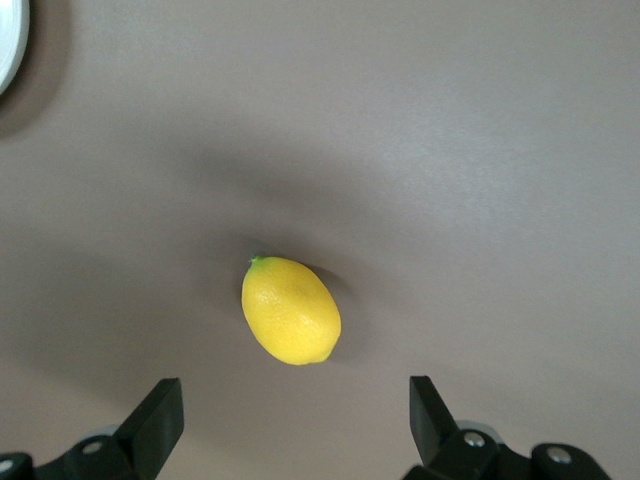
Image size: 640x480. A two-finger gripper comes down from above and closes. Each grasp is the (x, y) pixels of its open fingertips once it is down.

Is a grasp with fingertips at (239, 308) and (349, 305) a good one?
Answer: Yes

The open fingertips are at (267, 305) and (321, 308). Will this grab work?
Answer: No

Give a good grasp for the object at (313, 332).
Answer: [[243, 321], [344, 296]]

